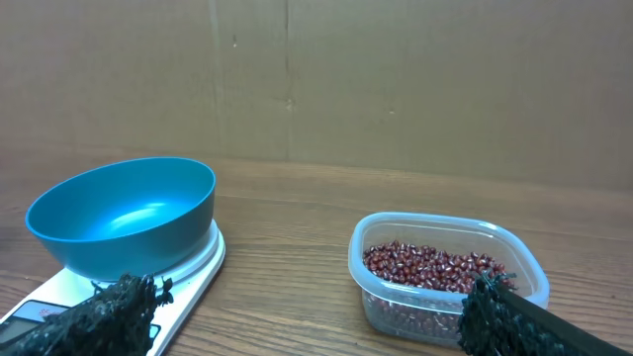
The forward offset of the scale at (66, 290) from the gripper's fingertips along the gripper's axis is six inches.
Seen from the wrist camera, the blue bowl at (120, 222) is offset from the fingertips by nine inches to the left.
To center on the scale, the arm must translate left.
